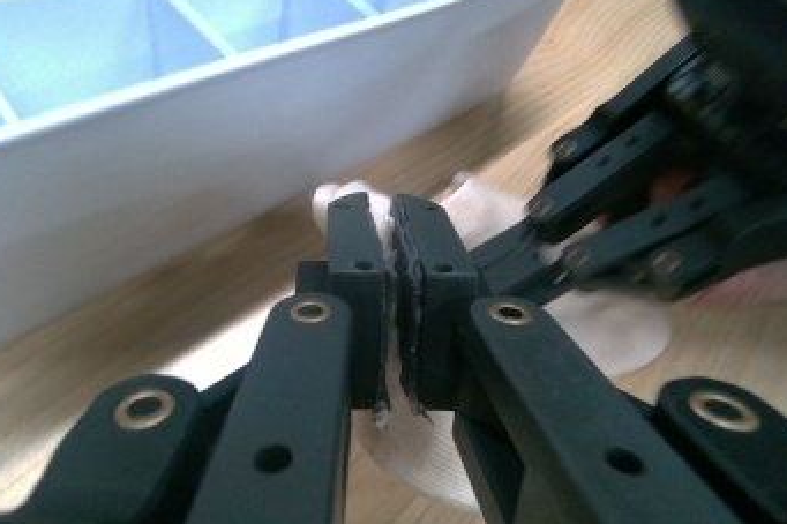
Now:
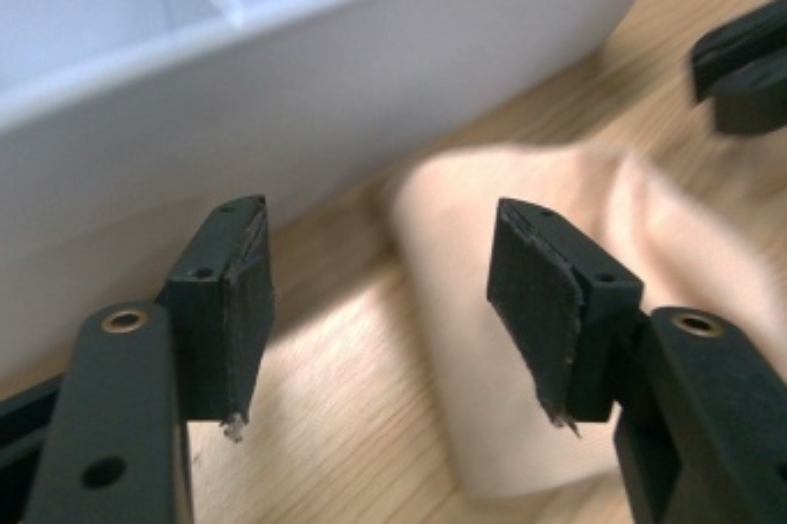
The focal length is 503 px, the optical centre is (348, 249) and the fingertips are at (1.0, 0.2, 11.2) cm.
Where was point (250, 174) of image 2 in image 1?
[218, 177]
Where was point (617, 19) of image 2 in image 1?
[512, 72]
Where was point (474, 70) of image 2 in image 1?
[395, 107]
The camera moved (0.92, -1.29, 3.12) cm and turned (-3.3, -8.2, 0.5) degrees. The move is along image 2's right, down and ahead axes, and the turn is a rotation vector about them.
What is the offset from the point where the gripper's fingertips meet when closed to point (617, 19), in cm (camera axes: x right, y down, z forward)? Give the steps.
Same point in image 1: (512, 72)
Lens distortion: small, but the parallax is too slight for a reliable depth
Depth by eye ≈ 19.9 cm
Right of the camera = (x - centre x) * depth / focal length = (617 - 348) * 19.9 / 503 = 10.6 cm
Down from the camera = (y - centre y) * depth / focal length = (19 - 249) * 19.9 / 503 = -9.1 cm
From the fingertips = (right, down, depth) - fingertips = (10.6, -9.1, 19.9) - (1.0, 0.2, 11.2) = (9.6, -9.3, 8.7) cm
Between the fingers? no
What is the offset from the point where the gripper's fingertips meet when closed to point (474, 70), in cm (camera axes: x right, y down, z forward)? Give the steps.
Same point in image 1: (395, 107)
Lens distortion: small
With the camera's turn undone = (395, 107) rotated by (3.3, 8.2, -0.5) degrees = (469, 70)
Parallax in x = 469 - 474 = -5 px, too small to triangulate
Depth by eye ≈ 15.2 cm
Right of the camera = (x - centre x) * depth / focal length = (474 - 348) * 15.2 / 503 = 3.8 cm
Down from the camera = (y - centre y) * depth / focal length = (70 - 249) * 15.2 / 503 = -5.4 cm
From the fingertips = (right, down, depth) - fingertips = (3.8, -5.4, 15.2) - (1.0, 0.2, 11.2) = (2.8, -5.6, 4.0) cm
Between the fingers? no
